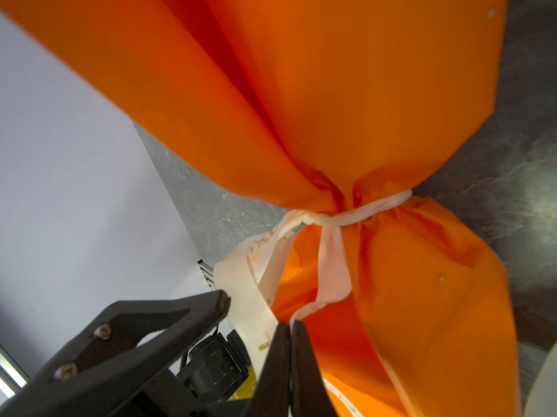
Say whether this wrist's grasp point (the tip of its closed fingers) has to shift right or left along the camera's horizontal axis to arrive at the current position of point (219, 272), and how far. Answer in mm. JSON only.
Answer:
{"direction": "left", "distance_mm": 36}

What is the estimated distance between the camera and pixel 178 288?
0.668 meters

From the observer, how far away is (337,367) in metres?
0.100

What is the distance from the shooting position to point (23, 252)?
493mm

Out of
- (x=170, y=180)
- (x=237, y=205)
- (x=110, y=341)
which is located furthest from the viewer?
(x=170, y=180)

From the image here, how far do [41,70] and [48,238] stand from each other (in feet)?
1.044

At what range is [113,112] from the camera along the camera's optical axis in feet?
1.797

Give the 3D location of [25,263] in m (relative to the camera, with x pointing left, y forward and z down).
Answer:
(0.502, 0.497, 0.102)

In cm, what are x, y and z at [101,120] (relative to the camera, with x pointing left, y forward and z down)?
(39.4, 53.9, -18.6)

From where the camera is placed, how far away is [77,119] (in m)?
0.517

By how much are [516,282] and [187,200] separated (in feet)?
1.584

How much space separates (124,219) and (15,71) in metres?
0.322

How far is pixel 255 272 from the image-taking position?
11.7 centimetres

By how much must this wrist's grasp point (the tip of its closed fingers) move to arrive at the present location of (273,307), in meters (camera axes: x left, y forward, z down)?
(0.006, 0.025, 0.000)

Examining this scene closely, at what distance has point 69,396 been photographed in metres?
0.089

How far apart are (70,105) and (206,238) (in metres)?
0.389

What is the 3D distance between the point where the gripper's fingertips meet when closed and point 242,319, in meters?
0.032

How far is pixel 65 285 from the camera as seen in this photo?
1.751ft

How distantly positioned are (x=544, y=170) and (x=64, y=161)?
0.702m

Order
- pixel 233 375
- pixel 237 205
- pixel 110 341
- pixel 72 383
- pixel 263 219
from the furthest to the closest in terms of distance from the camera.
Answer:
pixel 233 375 → pixel 237 205 → pixel 263 219 → pixel 110 341 → pixel 72 383

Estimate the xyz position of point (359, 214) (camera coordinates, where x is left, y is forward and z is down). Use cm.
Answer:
(-3.4, 9.7, 0.2)

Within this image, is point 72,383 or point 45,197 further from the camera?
point 45,197

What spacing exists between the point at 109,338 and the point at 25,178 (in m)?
0.561

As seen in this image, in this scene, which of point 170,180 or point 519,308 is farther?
point 170,180

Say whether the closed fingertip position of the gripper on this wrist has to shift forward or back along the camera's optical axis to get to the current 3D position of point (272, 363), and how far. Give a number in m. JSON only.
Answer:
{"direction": "back", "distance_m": 0.024}

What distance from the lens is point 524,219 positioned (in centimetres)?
9.3
